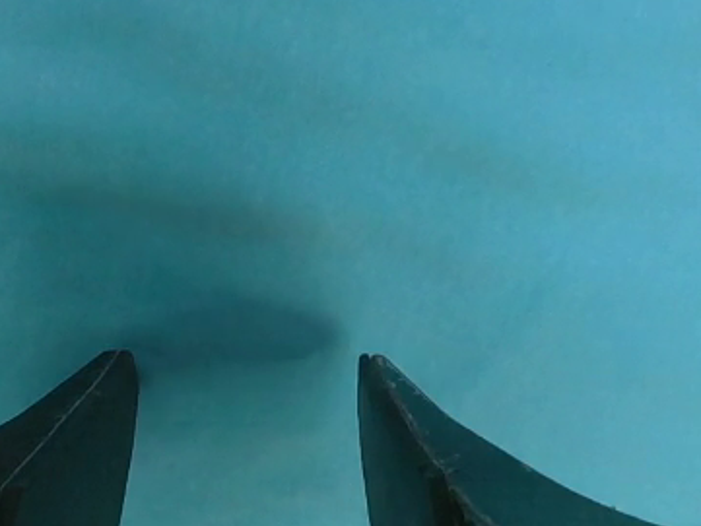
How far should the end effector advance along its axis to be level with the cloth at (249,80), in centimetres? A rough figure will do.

3

